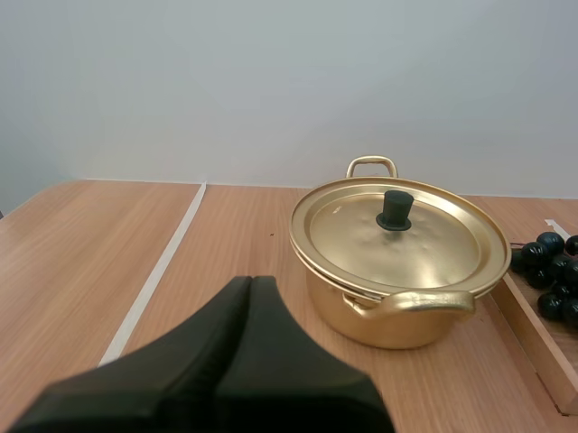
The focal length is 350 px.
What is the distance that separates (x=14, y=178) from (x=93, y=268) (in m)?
0.300

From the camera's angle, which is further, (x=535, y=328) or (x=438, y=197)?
(x=438, y=197)

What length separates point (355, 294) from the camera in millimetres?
226

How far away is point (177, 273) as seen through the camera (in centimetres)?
34.1

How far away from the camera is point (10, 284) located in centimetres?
32.3

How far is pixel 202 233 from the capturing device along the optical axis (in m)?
0.404

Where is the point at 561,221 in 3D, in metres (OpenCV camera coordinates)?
(0.342, 0.008, 0.447)

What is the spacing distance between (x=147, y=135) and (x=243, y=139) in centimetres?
13.1

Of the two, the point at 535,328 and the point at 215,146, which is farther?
the point at 215,146

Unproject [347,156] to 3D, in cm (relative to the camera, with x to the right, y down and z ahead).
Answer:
(7.0, -8.0, 47.5)

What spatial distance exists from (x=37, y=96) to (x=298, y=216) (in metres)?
0.402

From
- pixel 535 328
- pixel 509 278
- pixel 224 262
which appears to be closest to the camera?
pixel 535 328

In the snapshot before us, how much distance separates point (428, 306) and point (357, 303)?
55 millimetres

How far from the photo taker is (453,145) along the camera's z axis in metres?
0.459

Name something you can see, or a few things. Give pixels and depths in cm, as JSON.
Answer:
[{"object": "black knob", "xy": [395, 210], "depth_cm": 27.1}]

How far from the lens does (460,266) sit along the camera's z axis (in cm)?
24.8

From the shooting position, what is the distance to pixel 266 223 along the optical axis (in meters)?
0.425

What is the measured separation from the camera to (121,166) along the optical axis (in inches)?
19.72
